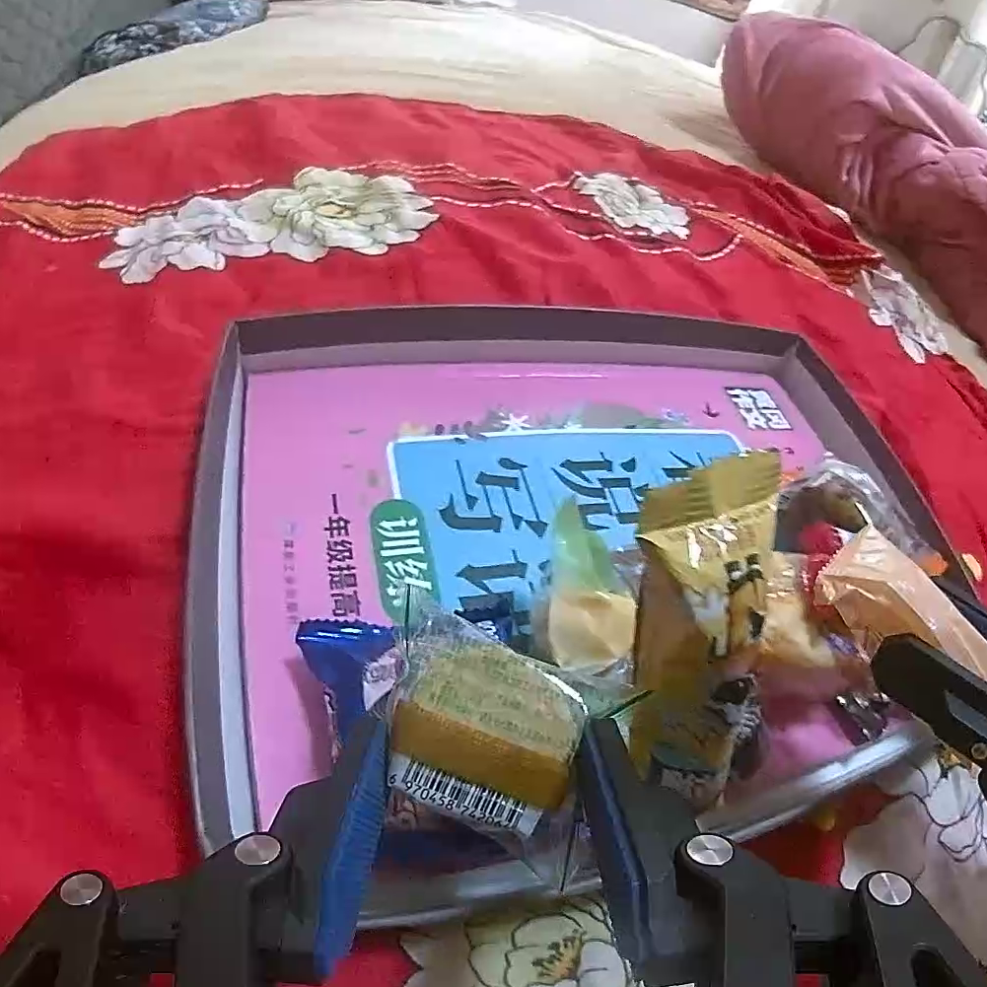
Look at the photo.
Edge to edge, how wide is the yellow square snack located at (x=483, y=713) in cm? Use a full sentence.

Side to side, the width of the yellow square snack located at (x=483, y=713) is about 3.5 centimeters.

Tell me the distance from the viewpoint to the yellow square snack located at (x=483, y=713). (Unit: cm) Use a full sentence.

Along the camera's viewing axis, the yellow square snack located at (x=483, y=713) is 11.7 centimeters out.

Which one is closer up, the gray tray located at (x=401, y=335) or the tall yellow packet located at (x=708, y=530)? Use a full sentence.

Of the gray tray located at (x=401, y=335) and the tall yellow packet located at (x=708, y=530), the lower depth value goes to the tall yellow packet.

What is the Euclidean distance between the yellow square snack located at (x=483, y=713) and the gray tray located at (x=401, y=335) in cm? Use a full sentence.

A string stretched from the yellow square snack located at (x=483, y=713) to the gray tray located at (x=401, y=335) would measure 19.3 centimeters.

